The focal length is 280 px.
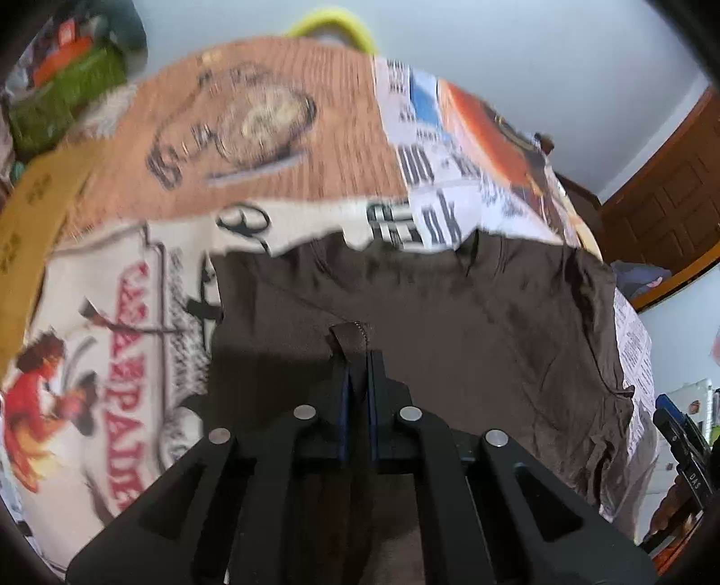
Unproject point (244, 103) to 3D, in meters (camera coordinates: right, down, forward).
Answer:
(-0.151, -0.241, 0.276)

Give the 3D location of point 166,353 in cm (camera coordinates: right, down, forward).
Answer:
(-14.2, 4.7, 16.2)

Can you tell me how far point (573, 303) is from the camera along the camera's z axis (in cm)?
18.7

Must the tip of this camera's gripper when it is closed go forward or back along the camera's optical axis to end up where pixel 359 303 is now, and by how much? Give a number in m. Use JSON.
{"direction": "forward", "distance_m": 0.032}

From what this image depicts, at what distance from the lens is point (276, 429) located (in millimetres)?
67

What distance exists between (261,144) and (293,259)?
0.614 ft

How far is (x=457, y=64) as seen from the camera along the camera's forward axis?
0.857 metres

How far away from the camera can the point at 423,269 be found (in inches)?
7.55

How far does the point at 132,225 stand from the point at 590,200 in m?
2.475

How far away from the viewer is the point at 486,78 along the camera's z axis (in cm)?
90.1

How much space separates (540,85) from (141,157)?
5.088ft

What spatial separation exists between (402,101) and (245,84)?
9.00 inches

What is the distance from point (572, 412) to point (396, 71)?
513 millimetres

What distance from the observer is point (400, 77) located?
355 mm

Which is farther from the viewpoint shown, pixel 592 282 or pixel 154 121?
pixel 154 121

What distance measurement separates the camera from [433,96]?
36.4 cm

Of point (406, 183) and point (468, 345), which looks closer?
point (468, 345)

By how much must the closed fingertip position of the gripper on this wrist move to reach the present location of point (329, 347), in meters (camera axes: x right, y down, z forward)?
(-0.016, -0.005, 0.009)

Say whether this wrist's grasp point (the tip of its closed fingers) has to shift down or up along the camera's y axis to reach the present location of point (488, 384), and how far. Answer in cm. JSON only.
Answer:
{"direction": "down", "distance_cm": 2.2}

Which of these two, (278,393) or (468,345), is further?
(468,345)

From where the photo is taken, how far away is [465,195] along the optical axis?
0.239 metres

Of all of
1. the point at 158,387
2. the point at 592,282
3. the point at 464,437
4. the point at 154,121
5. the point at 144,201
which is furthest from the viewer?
the point at 154,121

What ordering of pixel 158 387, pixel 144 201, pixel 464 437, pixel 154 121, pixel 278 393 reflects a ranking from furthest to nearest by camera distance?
pixel 154 121 → pixel 144 201 → pixel 158 387 → pixel 278 393 → pixel 464 437

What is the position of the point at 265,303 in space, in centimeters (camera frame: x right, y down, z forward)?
(-5.1, 0.7, 14.4)

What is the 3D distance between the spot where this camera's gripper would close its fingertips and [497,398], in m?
0.087

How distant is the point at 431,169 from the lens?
10.13 inches

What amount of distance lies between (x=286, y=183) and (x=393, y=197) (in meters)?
0.106
